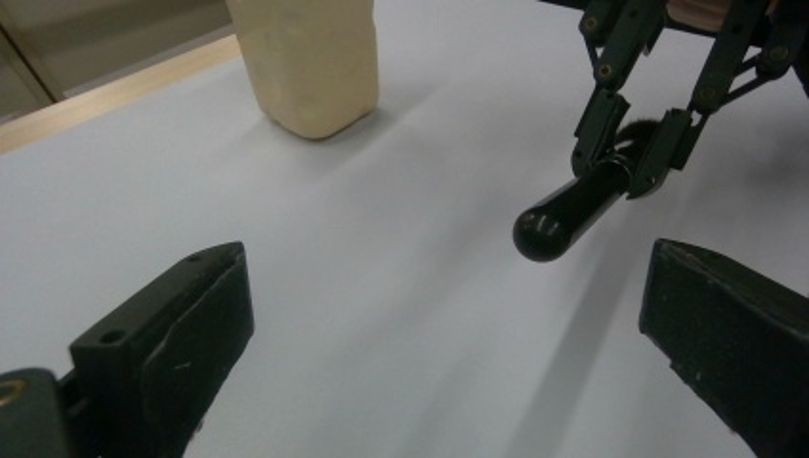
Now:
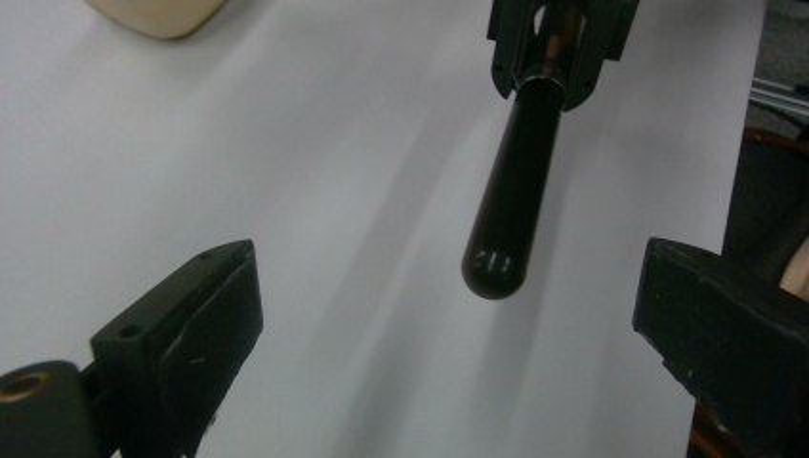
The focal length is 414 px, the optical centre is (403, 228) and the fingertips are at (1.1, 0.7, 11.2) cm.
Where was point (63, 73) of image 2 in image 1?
[228, 153]
